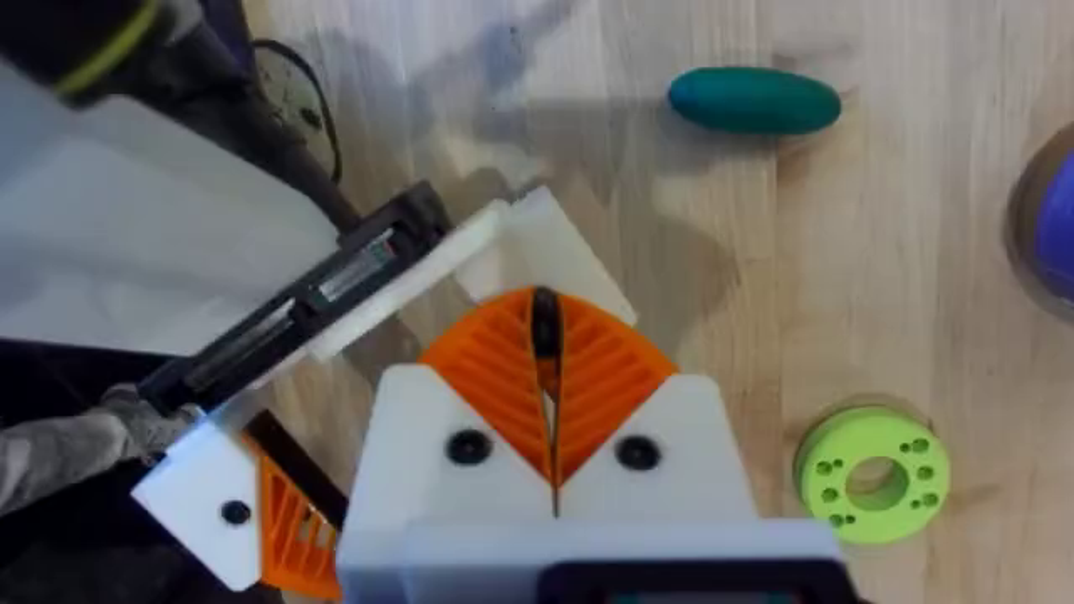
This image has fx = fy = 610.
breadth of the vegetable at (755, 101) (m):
0.033
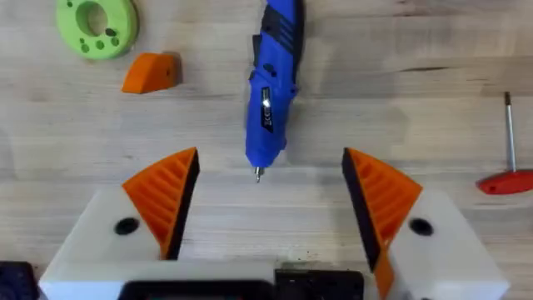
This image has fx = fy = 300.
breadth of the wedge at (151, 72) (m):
0.042
